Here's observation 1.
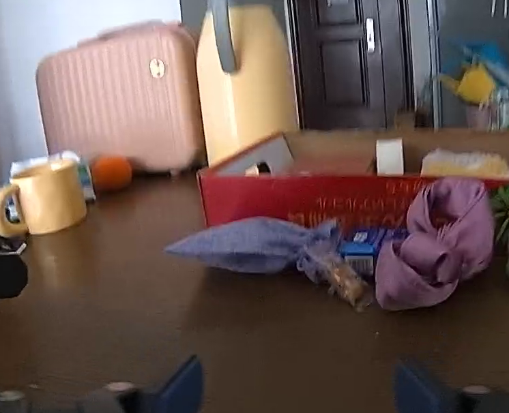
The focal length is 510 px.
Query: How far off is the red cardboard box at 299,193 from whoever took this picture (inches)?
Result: The camera is 17.4 inches from the red cardboard box at 299,193.
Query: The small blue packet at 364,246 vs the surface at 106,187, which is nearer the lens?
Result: The closer one is the small blue packet at 364,246.
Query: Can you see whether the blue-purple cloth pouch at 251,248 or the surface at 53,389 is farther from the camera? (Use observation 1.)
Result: The farther one is the blue-purple cloth pouch at 251,248.
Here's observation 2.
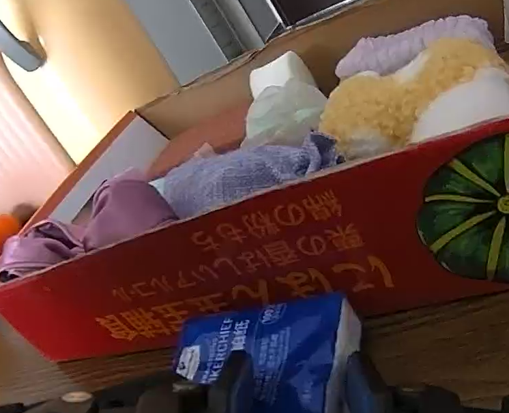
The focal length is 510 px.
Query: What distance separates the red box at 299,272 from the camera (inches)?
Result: About 7.1 inches.
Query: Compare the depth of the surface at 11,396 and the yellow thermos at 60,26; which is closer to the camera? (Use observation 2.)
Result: That's the surface at 11,396.
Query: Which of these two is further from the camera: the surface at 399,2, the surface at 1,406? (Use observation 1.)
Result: The surface at 399,2 lies farther out.
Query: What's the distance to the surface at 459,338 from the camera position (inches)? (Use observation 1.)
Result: It's roughly 11.5 inches from the lens.
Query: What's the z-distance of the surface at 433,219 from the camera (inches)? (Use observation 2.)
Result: 5.9 inches or so.
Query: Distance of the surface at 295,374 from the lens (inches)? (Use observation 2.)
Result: It's roughly 5.5 inches from the lens.
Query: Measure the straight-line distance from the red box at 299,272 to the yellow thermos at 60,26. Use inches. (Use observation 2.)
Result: Just about 14.2 inches.
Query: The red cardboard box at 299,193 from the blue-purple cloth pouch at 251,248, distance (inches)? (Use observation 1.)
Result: Around 3.2 inches.
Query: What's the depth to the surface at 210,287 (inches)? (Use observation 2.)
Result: 7.8 inches, roughly.
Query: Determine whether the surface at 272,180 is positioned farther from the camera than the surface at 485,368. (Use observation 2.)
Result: Yes.
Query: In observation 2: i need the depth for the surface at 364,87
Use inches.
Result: Roughly 9.2 inches from the viewpoint.
